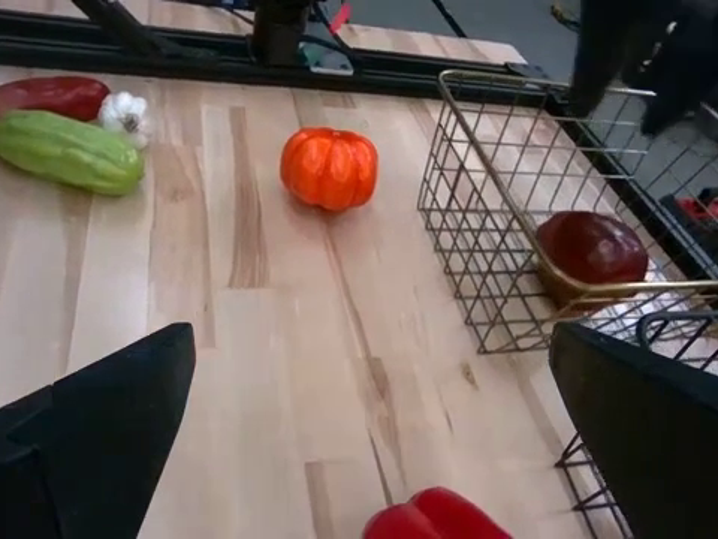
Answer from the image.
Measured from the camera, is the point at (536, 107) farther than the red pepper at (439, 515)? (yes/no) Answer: yes
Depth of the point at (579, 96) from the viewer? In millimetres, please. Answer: 282 millimetres
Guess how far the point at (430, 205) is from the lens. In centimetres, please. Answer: 46.1 centimetres
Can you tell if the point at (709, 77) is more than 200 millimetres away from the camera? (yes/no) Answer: yes
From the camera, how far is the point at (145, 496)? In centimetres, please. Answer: 8.4 centimetres
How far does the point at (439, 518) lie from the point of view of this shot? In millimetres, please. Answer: 228 millimetres
